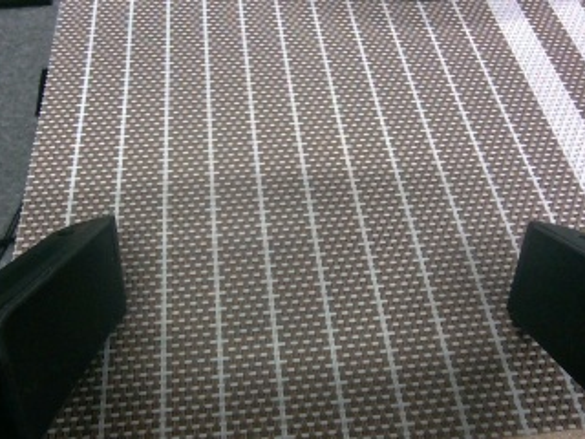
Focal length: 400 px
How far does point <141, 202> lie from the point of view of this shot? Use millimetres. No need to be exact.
105
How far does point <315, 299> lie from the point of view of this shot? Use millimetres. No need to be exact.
96
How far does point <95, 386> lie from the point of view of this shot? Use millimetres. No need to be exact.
86
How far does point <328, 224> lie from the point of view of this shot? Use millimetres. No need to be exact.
104
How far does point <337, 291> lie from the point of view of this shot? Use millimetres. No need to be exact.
97
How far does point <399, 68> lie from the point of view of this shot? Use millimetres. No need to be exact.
129
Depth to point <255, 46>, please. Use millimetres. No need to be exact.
131
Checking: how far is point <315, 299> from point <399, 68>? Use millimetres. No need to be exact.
81
